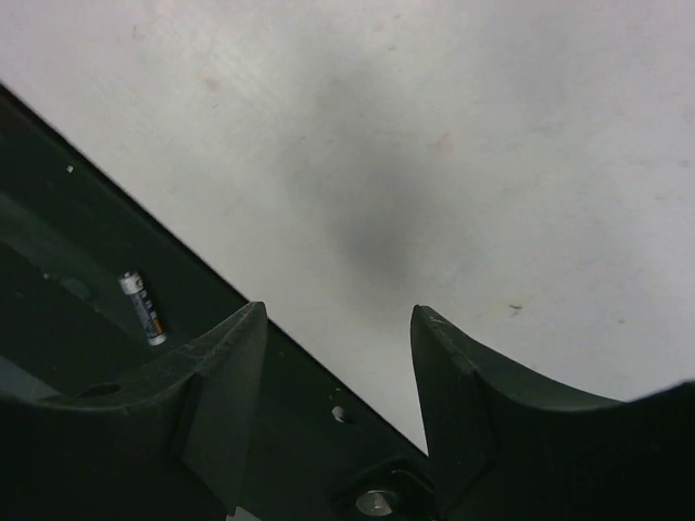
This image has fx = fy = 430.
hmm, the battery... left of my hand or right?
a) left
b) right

a)

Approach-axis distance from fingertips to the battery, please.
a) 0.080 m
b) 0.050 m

b)

